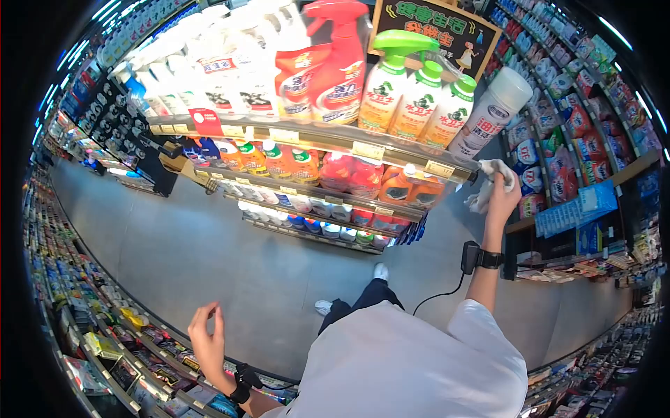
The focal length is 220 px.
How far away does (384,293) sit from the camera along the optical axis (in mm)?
727

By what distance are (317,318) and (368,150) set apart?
4.549 ft

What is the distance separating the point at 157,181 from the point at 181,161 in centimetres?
82.0

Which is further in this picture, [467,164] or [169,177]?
[169,177]

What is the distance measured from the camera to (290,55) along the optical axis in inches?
10.16

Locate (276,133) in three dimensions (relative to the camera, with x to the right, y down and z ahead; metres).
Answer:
(-0.162, -0.179, 0.432)

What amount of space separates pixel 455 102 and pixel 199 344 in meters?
0.594

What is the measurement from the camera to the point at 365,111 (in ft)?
1.182

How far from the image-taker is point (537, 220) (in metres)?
1.169

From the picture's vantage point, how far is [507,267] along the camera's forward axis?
58.54 inches

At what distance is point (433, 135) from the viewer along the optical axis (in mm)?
365

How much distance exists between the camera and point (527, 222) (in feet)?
4.527

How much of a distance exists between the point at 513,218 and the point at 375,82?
2096mm

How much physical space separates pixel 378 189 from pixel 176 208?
181.0 centimetres

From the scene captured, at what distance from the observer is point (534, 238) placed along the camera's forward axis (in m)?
1.219

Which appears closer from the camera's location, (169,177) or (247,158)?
(247,158)

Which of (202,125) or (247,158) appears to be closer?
(202,125)

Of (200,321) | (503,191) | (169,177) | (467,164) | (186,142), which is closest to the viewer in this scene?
(200,321)

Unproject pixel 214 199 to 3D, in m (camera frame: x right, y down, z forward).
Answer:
(-1.129, -0.119, 1.532)

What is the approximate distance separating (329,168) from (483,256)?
463 millimetres

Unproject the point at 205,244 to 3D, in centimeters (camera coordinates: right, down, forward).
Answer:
(-113.0, 23.8, 139.6)

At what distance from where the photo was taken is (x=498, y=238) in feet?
1.188

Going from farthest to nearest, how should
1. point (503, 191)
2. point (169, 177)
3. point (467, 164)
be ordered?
point (169, 177), point (467, 164), point (503, 191)
